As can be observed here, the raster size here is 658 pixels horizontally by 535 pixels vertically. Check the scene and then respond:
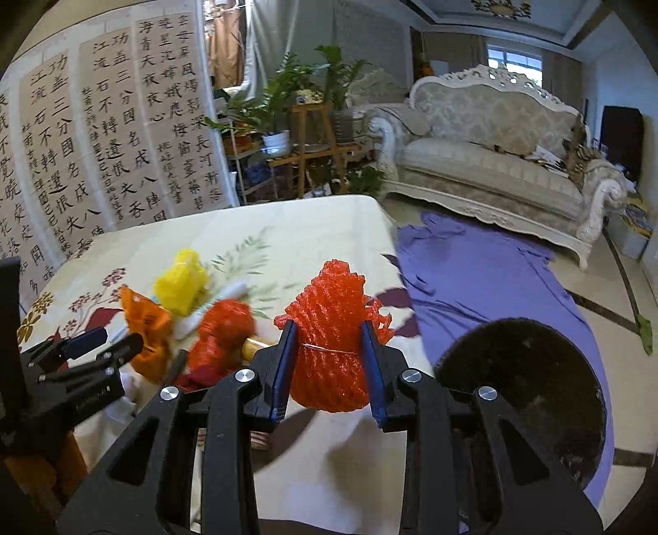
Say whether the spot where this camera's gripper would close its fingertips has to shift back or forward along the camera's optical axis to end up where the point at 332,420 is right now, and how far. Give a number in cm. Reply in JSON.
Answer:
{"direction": "forward", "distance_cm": 2.8}

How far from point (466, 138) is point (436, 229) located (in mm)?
929

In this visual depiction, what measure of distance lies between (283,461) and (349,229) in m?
0.294

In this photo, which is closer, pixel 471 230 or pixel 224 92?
pixel 224 92

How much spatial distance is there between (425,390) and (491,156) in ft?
5.464

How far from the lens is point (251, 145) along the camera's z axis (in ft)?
4.658

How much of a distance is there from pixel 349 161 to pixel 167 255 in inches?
97.91

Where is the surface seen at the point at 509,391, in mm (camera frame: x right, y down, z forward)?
(288, 201, 295)

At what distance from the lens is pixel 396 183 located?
5.483 feet

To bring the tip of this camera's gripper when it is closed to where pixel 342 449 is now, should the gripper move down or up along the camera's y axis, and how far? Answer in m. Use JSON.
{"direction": "down", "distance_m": 0.088}

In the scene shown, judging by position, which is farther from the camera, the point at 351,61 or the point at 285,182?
the point at 351,61

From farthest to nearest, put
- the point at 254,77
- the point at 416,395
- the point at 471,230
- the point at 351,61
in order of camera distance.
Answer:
the point at 351,61 > the point at 471,230 > the point at 254,77 > the point at 416,395

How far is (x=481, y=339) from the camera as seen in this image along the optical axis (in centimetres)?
28.2

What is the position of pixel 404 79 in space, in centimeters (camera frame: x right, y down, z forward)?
(135.0, -338.8, 355.5)

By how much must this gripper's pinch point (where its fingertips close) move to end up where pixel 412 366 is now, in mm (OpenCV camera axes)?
(64, 43, 54)

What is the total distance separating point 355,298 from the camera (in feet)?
0.417

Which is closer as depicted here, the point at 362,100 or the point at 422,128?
the point at 422,128

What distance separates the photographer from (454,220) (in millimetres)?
1527

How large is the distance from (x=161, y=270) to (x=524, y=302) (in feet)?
4.389

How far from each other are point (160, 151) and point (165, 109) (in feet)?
0.649

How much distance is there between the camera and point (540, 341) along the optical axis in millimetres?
258

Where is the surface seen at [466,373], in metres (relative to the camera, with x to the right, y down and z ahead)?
(0.200, 0.158, 0.308)

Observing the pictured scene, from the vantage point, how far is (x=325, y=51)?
960 mm

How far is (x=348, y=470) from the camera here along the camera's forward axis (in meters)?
0.126

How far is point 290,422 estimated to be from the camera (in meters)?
0.158

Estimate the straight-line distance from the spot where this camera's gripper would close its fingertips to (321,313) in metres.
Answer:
0.016

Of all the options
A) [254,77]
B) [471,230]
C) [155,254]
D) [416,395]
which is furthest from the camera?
[471,230]
